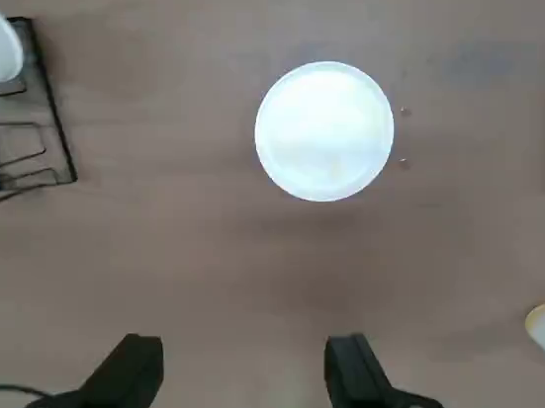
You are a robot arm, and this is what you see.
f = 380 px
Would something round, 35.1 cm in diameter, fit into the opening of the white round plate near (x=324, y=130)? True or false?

false

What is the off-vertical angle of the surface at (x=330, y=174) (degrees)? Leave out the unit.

81

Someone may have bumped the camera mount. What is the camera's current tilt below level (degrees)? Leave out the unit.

73

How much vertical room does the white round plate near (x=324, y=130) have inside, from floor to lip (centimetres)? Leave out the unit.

1.4

